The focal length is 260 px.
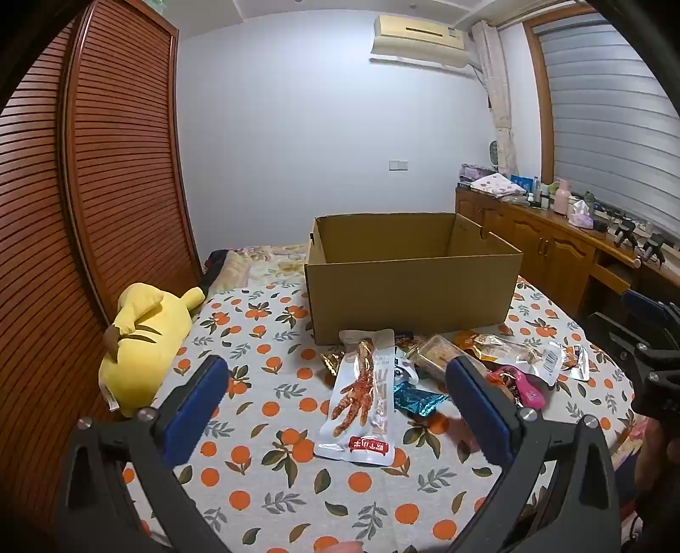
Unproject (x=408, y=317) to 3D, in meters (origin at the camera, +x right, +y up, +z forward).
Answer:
(0.094, -0.047, 0.340)

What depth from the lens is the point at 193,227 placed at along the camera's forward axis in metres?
2.067

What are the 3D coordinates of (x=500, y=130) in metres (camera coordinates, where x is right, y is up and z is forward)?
(1.351, 1.270, 1.604)

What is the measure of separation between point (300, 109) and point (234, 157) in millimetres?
664

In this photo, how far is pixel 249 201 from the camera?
2.047 meters

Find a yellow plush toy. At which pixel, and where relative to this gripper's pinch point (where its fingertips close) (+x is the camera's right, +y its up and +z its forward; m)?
(140, 340), offset (-0.426, -0.091, 0.303)

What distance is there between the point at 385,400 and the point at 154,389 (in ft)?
1.470

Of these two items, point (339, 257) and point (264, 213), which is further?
point (264, 213)

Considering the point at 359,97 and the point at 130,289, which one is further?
the point at 359,97

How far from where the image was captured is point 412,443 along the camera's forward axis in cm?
21.3

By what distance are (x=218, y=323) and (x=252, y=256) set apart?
98.8cm

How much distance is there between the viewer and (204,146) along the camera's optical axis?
1.766 m

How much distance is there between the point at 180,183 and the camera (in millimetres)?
1045

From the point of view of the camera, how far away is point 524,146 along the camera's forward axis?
1.544 m

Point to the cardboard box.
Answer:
(408,294)

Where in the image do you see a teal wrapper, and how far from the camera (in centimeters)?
[417,400], 23.7 centimeters

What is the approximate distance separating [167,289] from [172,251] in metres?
0.182

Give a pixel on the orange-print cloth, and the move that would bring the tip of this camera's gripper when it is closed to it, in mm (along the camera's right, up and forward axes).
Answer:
(255, 467), offset (-79, -140, 63)

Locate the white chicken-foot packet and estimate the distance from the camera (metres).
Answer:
(361, 409), 0.241 metres

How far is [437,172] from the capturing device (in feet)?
6.924

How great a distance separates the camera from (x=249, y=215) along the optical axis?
210.4 cm
